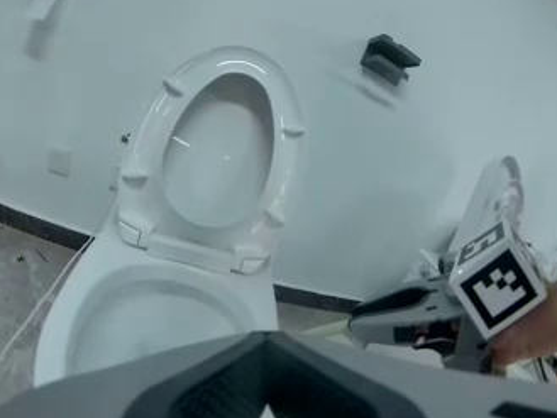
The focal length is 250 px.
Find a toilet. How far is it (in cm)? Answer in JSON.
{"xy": [175, 269], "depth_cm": 49.3}
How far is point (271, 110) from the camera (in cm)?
50.5
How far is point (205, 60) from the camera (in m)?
0.461
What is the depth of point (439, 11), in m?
0.750
